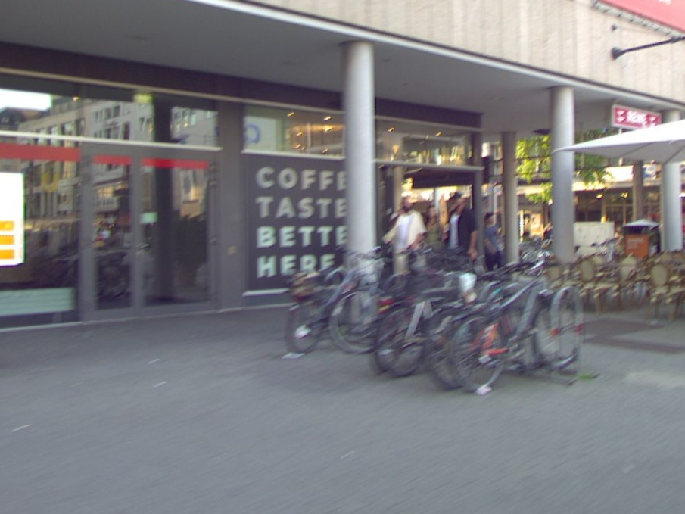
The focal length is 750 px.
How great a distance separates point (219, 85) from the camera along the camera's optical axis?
1224 centimetres

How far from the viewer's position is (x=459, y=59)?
11738 millimetres

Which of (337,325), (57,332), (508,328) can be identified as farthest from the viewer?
(57,332)

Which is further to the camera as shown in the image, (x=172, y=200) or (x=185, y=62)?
(x=172, y=200)

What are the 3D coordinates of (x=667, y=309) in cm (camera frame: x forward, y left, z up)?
(1176, -505, -79)

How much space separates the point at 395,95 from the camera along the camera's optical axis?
1482 cm

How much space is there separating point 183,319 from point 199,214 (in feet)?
9.73

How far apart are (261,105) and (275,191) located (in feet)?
4.88

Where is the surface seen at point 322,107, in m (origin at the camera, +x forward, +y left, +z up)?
(13.79, 0.39, 2.66)

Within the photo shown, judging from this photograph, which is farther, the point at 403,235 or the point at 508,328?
the point at 403,235

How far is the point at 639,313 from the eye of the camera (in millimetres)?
11454

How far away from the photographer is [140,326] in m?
10.1

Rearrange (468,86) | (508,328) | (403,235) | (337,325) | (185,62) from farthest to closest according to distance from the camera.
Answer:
(468,86) > (403,235) > (185,62) > (337,325) > (508,328)

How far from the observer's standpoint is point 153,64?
37.6ft

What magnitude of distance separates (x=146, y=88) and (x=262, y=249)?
3.18 m

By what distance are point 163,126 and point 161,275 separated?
2786 millimetres

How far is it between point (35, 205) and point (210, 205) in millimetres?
9779

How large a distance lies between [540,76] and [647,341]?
5880 mm

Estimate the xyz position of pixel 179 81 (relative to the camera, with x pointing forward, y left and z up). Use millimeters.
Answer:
(11813, 2596, 2695)

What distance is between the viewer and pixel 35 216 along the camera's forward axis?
19911 mm

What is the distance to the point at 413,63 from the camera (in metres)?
11.9

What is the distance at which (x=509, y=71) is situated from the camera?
41.6ft

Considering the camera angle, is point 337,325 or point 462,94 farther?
point 462,94
